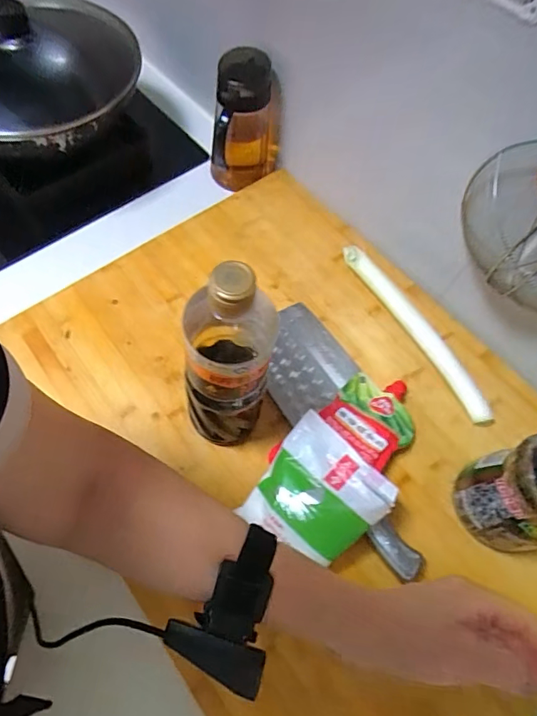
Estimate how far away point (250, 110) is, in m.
0.65
